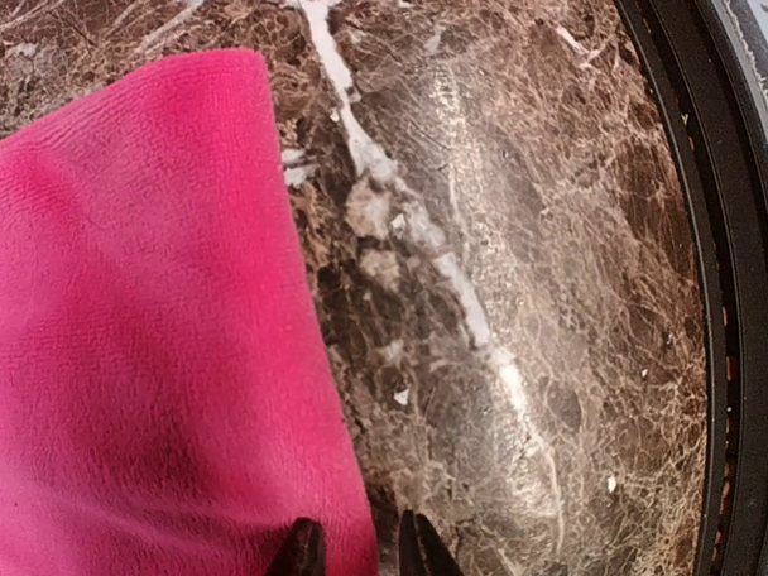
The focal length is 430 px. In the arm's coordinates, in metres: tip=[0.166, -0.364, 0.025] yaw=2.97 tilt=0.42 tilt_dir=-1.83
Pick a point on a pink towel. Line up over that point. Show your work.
Pink towel: at (152, 426)
Going straight down, the gripper lands at: (363, 534)
Offset right in the image ≈ -0.046 m
Offset up in the image ≈ 0.027 m
Image right, in the arm's axes = (cos(yaw), sin(yaw)) = (cos(2.97), sin(2.97)) = (-0.985, 0.171)
Image up, in the arm's axes = (-sin(yaw), cos(yaw)) = (-0.171, -0.985)
Move = offset right × image right + offset up × image up = -0.046 × (-0.985, 0.171) + 0.027 × (-0.171, -0.985) = (0.041, -0.034) m
Goal = tip + move = (0.166, -0.364) + (0.041, -0.034) = (0.207, -0.398) m
Length of the move = √(0.041² + (-0.034)²) = 0.053 m
Lined up before the move (within 0.02 m)? 0.053 ≥ 0.02, so no
